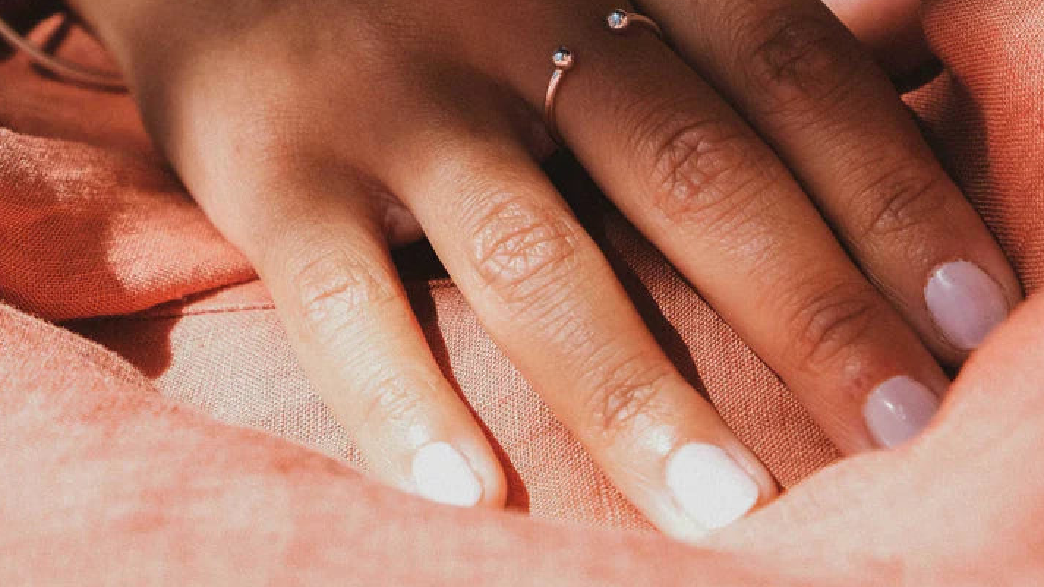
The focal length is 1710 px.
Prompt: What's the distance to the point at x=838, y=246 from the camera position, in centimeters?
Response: Roughly 21.4 centimeters.

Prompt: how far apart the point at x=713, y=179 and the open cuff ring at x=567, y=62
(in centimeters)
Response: Close to 2.6 centimeters.

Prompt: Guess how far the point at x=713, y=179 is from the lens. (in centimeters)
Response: Around 21.7 centimeters.

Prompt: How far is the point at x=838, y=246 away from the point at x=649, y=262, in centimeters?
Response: Estimated: 2.6 centimeters.

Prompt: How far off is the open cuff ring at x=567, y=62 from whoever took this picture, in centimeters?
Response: It's roughly 22.8 centimeters from the lens.

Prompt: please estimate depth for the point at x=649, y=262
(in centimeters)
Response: Estimated at 22.6 centimeters.

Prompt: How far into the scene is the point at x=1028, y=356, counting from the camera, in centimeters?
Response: It's about 17.9 centimeters away.

